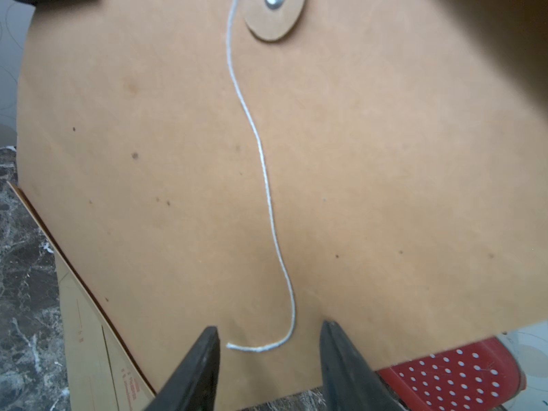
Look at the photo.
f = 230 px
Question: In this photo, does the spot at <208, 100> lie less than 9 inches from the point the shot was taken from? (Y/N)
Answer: Y

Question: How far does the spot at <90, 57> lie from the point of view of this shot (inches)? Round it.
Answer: about 5 inches

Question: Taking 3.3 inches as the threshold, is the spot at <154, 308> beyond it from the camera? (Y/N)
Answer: Y

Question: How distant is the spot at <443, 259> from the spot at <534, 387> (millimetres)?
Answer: about 687 millimetres

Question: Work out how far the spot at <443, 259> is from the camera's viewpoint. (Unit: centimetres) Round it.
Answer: about 7 centimetres

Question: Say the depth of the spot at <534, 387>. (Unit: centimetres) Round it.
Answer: about 46 centimetres

